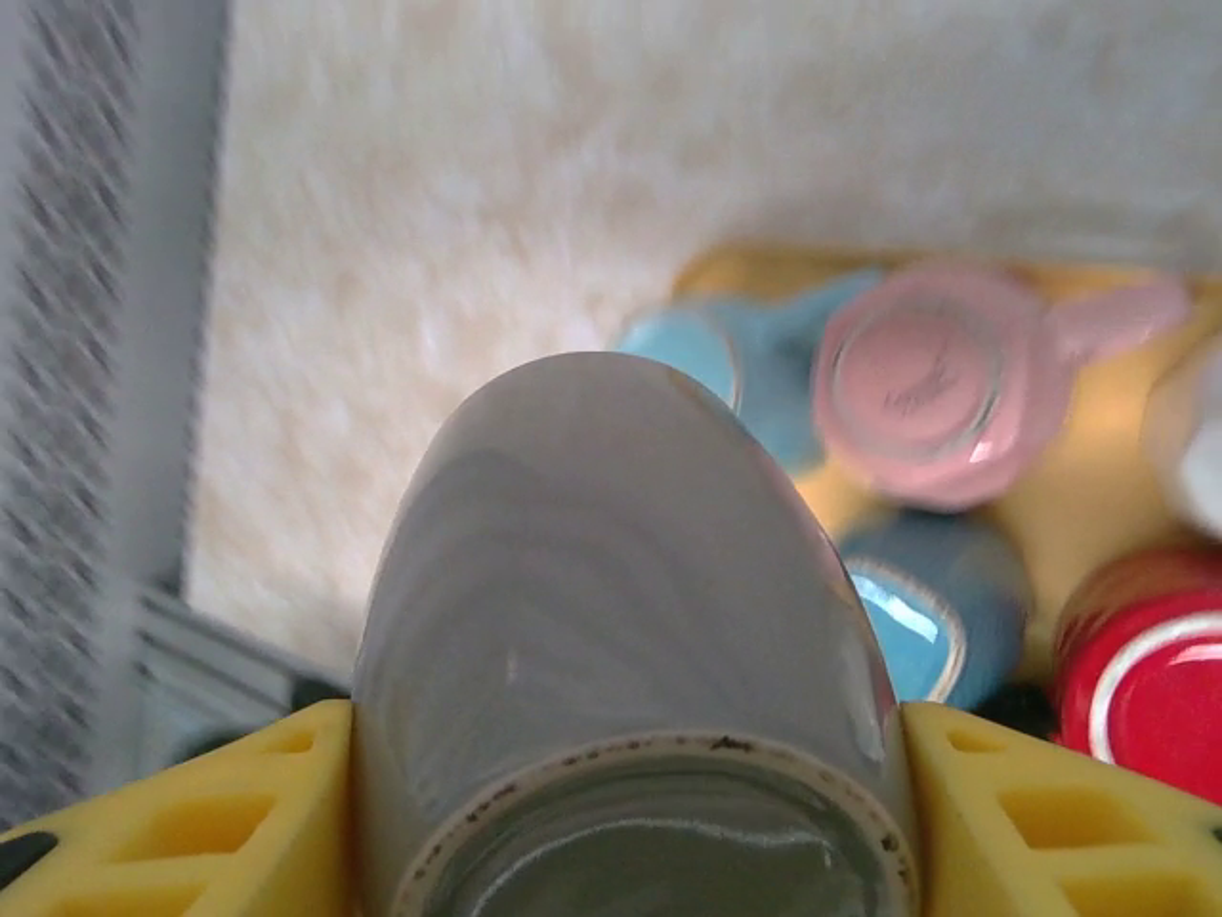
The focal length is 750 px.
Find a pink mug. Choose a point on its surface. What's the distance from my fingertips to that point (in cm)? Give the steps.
Where the fingertips would meet: pixel (616, 750), depth ≈ 9.3 cm
Pink mug: pixel (948, 367), depth ≈ 21.1 cm
Ahead = object depth − fingertip depth = 21.1 − 9.3 = 11.8 cm
Right of the fingertips ≈ 9.4 cm
Down from the fingertips ≈ -6.3 cm
Total distance = √(ahead² + right² + down²) = √(11.8² + 9.4² + (-6.3)²) = 16.3 cm
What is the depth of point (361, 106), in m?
0.50
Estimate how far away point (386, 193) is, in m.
0.48
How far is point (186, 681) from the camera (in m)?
0.60
